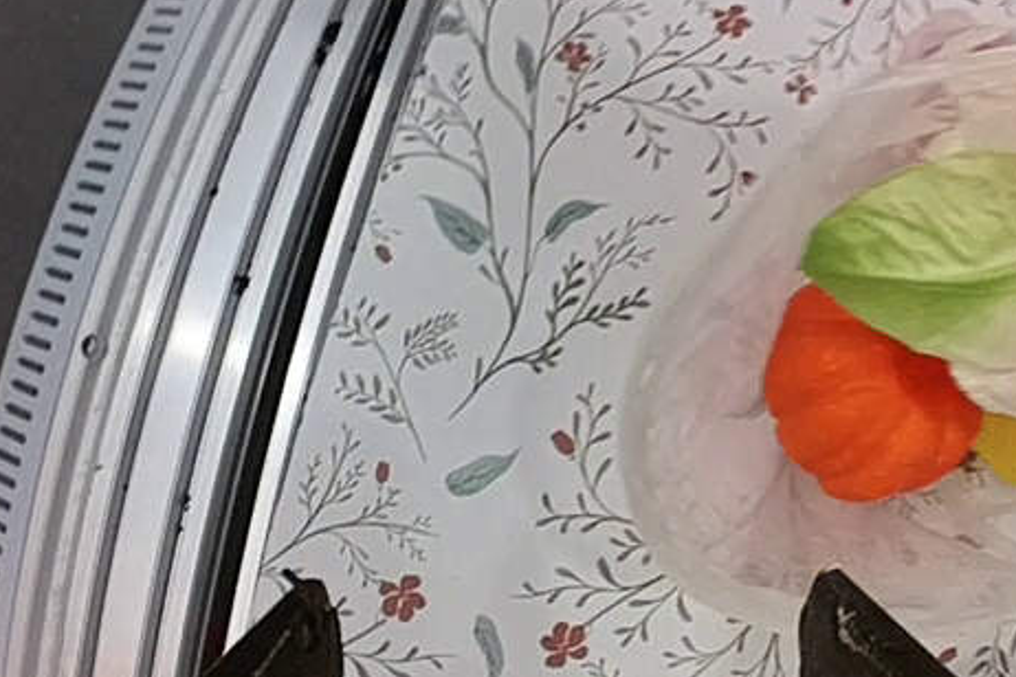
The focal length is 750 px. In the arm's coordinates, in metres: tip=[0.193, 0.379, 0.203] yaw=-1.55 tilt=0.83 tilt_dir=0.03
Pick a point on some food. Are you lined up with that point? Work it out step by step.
Food: at (874, 416)
Where the gripper would land, going straight down: (572, 556)
Gap right in the image ≈ 0.089 m
Gap up in the image ≈ 0.037 m
Image right, in the arm's axes = (cos(yaw), sin(yaw)) = (cos(-1.55), sin(-1.55)) = (0.021, -1.000)
Image up, in the arm's axes = (-sin(yaw), cos(yaw)) = (1.000, 0.021)
Move = gap right × image right + gap up × image up = 0.089 × (0.021, -1.000) + 0.037 × (1.000, 0.021) = (0.039, -0.088) m
New position = tip + move = (0.193, 0.379) + (0.039, -0.088) = (0.232, 0.291) m
Distance to move = √(0.039² + (-0.088)²) = 0.096 m
Lined up (within 0.02 m)? 0.096 ≥ 0.02, so no
